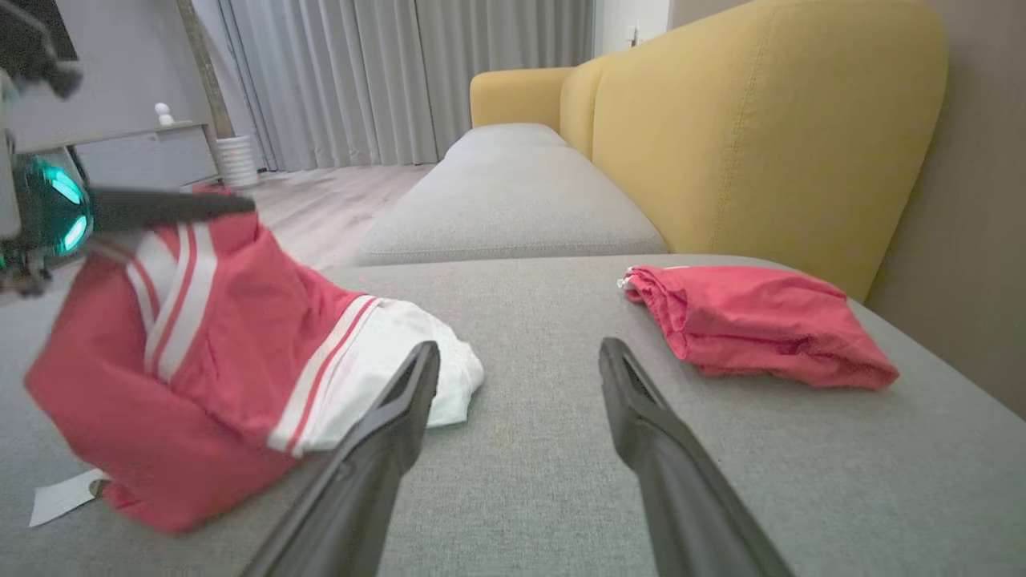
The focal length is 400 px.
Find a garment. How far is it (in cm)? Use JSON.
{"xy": [215, 365], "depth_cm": 19.6}
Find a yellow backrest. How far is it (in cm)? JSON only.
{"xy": [767, 109], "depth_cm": 50.6}
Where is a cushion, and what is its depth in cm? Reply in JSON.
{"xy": [515, 201], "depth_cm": 76.1}
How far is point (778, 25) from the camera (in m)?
0.48
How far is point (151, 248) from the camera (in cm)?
19.0
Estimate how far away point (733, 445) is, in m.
0.23
